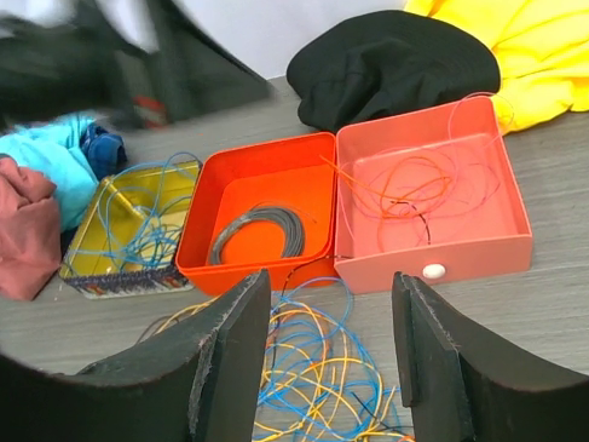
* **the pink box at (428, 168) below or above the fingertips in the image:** Above.
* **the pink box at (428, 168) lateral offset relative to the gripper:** 10.8 centimeters right.
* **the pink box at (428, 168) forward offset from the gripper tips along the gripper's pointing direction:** 34.5 centimeters.
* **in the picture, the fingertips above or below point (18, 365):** Above.
